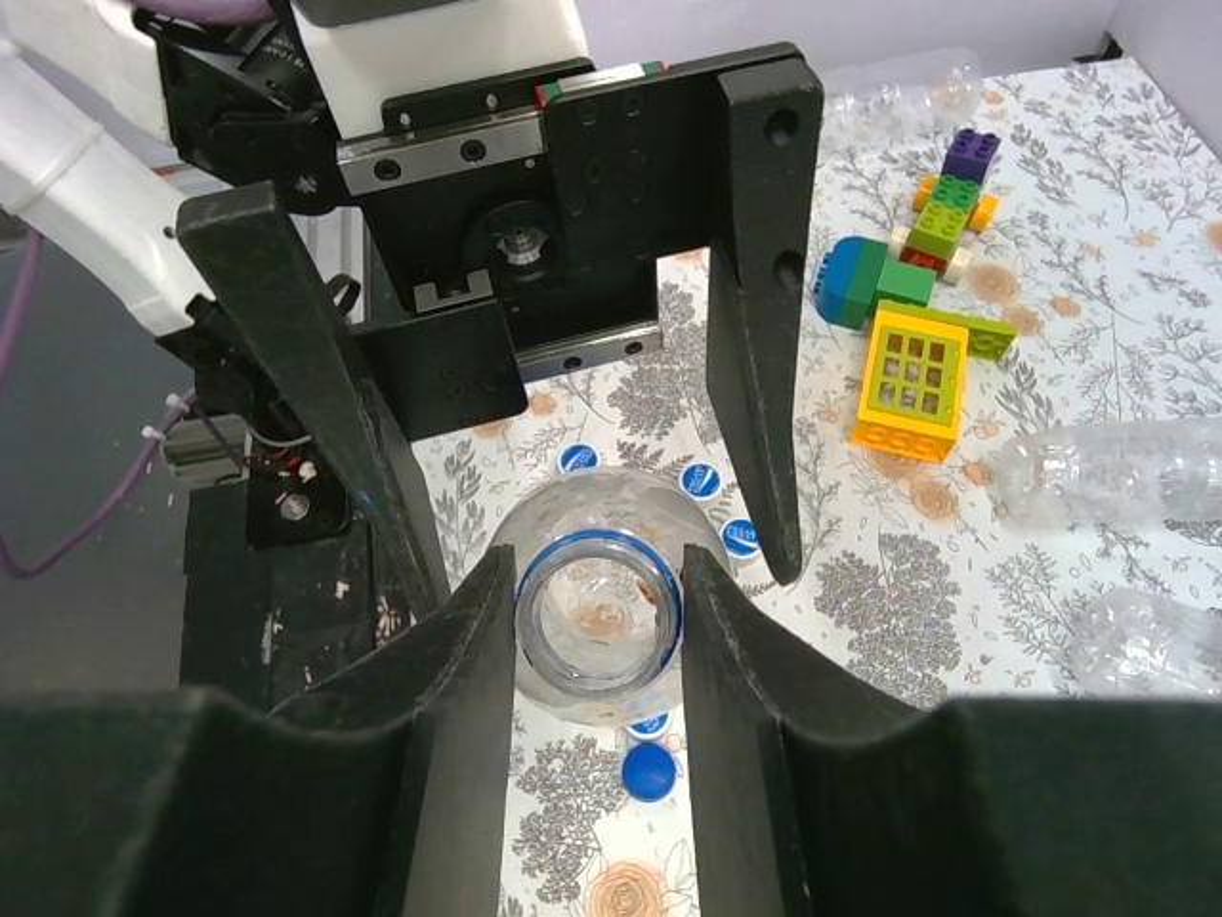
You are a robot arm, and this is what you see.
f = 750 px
1. Please provide the camera-relative position of the labelled bottle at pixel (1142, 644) as an (x, y, z) triple in inches, using the convention x right, y down, z forward.
(12.4, 4.2, 17.3)
